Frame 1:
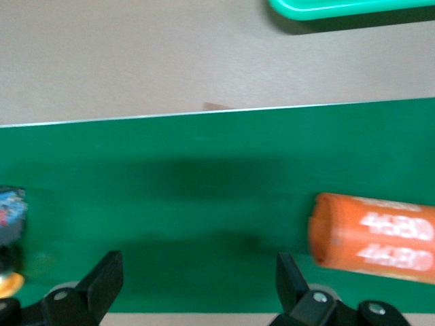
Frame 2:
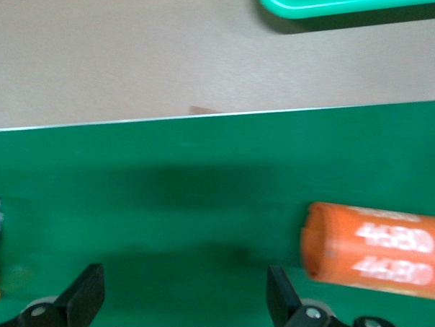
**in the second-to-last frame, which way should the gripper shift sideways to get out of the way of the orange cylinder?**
Left.

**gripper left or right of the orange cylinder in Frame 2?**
Left.

